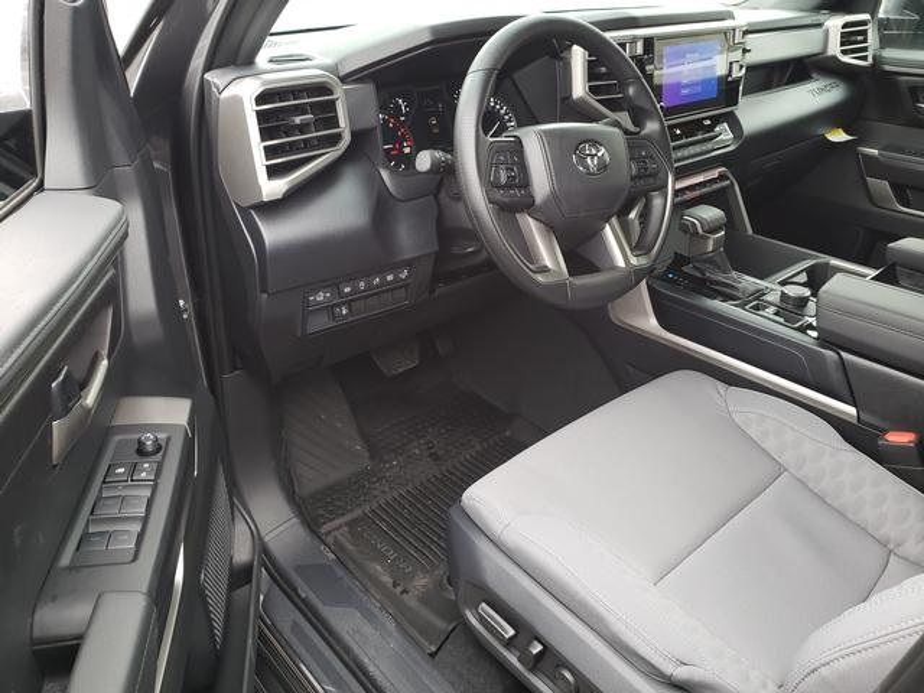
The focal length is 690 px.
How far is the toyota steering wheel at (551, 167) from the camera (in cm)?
93.2
